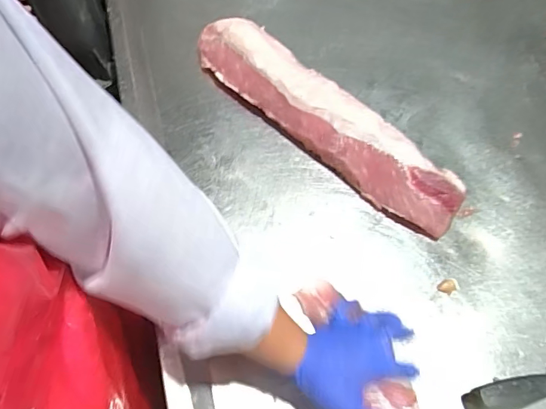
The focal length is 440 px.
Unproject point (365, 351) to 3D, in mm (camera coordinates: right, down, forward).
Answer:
(105, 168, 508)

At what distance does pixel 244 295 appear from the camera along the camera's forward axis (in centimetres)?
38.7

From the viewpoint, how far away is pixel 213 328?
1.241ft

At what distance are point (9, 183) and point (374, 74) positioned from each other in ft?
2.09

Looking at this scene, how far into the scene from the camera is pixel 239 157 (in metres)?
0.66

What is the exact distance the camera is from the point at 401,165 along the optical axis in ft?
1.99

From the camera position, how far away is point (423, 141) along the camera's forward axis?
693mm

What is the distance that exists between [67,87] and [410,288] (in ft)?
1.56

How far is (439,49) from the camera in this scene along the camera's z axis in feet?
2.59

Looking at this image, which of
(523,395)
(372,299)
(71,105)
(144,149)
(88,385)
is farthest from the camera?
(372,299)

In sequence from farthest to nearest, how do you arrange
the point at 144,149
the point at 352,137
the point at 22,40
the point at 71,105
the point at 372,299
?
the point at 352,137 → the point at 372,299 → the point at 144,149 → the point at 71,105 → the point at 22,40

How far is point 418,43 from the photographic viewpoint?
794 mm

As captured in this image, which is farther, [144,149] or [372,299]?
[372,299]

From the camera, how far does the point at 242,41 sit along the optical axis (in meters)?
0.70

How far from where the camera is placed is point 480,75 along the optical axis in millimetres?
759

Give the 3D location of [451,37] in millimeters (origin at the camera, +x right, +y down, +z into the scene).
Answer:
(323, -302, 804)

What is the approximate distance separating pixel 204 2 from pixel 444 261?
2.083 ft

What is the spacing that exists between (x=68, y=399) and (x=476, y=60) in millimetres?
790

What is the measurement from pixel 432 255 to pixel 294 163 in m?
0.23

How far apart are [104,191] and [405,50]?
663mm

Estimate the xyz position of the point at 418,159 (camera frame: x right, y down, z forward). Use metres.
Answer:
(0.200, -0.062, 0.612)

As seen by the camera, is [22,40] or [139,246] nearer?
[22,40]

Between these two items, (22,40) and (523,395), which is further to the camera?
(523,395)
